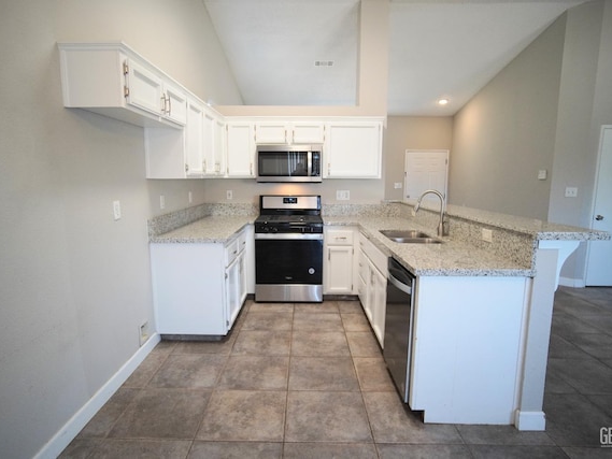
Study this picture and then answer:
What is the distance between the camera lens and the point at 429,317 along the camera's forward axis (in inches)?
67.2

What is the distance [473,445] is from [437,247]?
110cm

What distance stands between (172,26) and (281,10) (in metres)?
1.53

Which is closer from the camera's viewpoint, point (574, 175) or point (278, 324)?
point (278, 324)

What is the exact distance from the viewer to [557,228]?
5.51 feet

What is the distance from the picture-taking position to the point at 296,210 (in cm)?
382

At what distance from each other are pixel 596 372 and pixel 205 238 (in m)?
2.97

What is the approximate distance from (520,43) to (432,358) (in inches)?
193

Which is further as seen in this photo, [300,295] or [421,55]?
[421,55]

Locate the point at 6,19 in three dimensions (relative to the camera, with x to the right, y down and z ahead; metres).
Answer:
(-1.19, -0.84, 1.24)

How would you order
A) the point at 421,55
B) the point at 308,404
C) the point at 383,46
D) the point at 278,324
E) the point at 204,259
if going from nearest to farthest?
the point at 308,404
the point at 204,259
the point at 278,324
the point at 383,46
the point at 421,55

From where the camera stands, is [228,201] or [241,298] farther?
[228,201]

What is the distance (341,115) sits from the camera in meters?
3.57

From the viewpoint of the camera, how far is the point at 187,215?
3200 mm

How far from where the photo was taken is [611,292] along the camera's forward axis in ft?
12.9

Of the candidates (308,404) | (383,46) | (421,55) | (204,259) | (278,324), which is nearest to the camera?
(308,404)

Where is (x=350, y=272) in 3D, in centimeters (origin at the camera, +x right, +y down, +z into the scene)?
(48, 47, 352)

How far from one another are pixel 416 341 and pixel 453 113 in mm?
6674

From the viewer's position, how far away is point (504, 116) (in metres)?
5.18

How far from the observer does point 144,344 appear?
7.76 ft

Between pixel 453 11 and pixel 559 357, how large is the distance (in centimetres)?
385

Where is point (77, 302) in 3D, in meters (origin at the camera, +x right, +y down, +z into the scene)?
(-1.20, 0.39, 1.65)

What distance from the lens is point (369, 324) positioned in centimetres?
295
